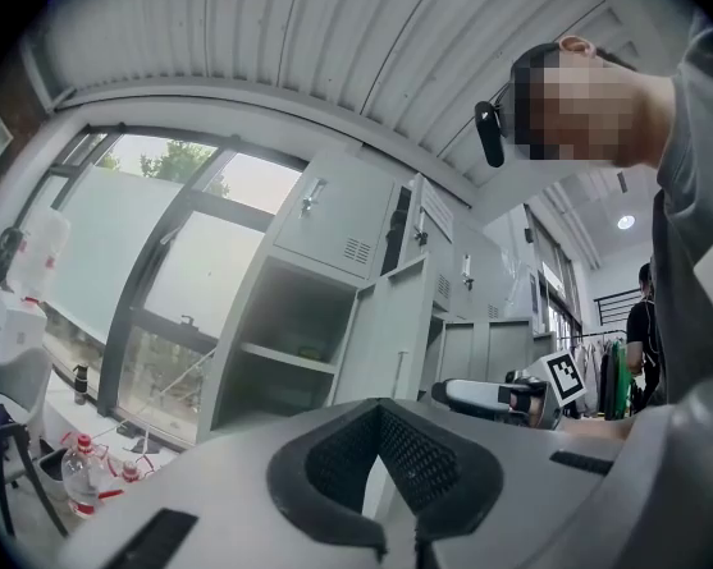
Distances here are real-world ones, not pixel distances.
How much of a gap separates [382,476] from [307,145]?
6.091 feet

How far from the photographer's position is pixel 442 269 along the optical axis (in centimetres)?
59.9

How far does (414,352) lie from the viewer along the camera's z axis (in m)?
0.231

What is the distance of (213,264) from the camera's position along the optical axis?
3.477 ft

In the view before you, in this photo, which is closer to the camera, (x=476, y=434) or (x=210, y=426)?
(x=476, y=434)

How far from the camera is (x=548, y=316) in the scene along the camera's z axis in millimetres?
2155

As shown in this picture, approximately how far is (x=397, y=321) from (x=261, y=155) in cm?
184.3

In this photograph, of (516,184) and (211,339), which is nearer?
(211,339)

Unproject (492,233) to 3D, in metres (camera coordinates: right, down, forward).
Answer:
(1.315, -0.528, 1.632)

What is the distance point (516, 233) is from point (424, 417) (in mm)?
2679

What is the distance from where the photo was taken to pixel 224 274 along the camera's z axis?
106.7 cm

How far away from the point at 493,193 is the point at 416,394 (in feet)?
6.134

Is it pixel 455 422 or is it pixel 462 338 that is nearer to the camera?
pixel 455 422

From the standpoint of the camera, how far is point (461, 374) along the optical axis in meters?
0.459

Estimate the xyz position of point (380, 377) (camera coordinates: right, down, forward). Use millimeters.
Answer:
(37, 147, 283)

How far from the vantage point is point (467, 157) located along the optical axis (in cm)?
136.9

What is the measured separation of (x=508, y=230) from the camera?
1.804 m
